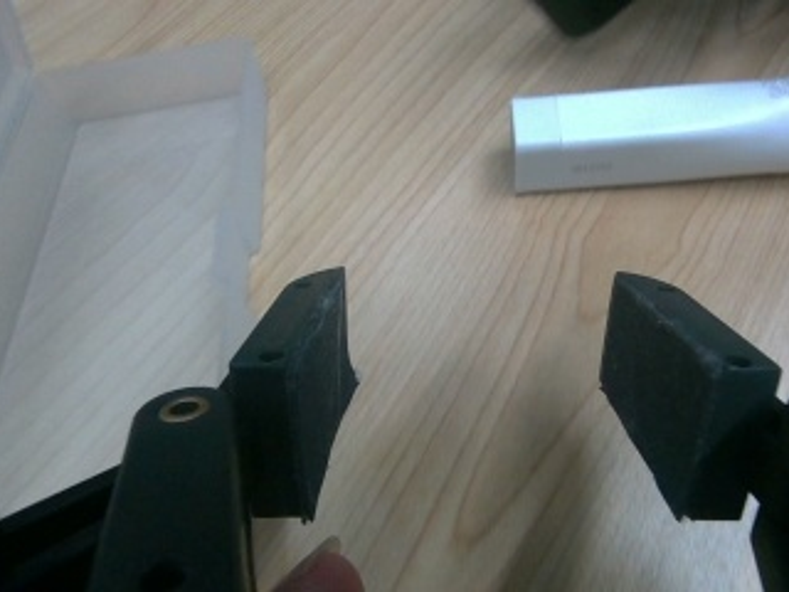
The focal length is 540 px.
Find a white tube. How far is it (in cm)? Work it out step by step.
Location: (694, 131)
Endpoints: (696, 85), (704, 178)
Size in the image = √((704 − 696)² + (178 − 85)²) = 93 px
True size ≈ 2.4 cm
Depth = focal length × true size ÷ size in the image = 540 × 2.4 ÷ 93 = 13.9 cm
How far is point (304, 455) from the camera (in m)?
0.076
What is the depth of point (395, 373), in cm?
13.0
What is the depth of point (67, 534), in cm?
6.4
